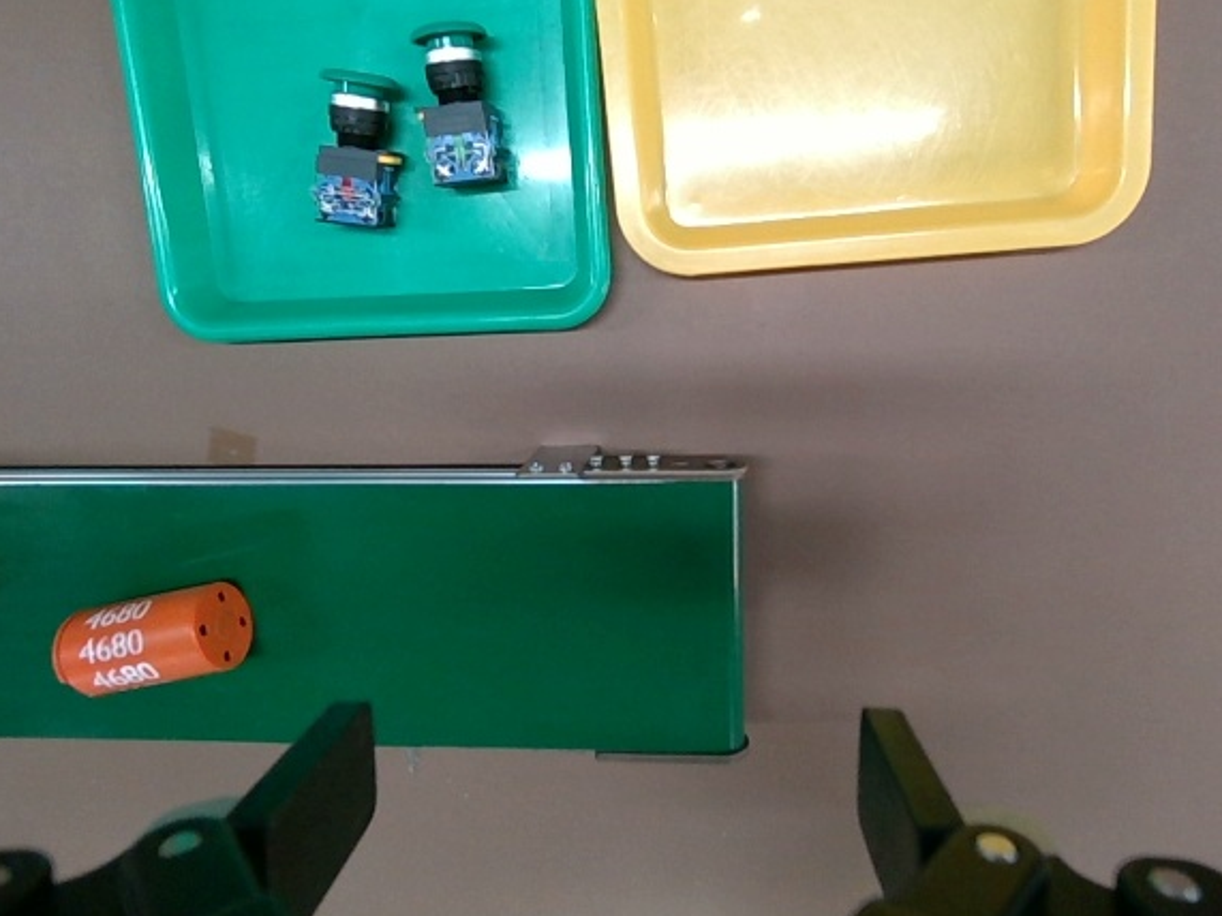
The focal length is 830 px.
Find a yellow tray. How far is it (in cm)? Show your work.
Position in the image: (842, 86)
Edge pixels: (606, 92), (1152, 92)
Size in the image = 1152 - 606 = 546 px
Real size ≈ 26.6 cm
Depth = focal length · real size / size in the image = 830 · 26.6 / 546 = 40.4 cm
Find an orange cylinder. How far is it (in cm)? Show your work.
Position in the image: (191, 632)
Edge pixels: (55, 660), (252, 619)
Size in the image = √((252 - 55)² + (660 - 619)²) = 201 px
Real size ≈ 10.0 cm
Depth = focal length · real size / size in the image = 830 · 10.0 / 201 = 41.3 cm
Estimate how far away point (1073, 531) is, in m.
0.469
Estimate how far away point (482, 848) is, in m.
0.542
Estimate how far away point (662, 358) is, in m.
0.467
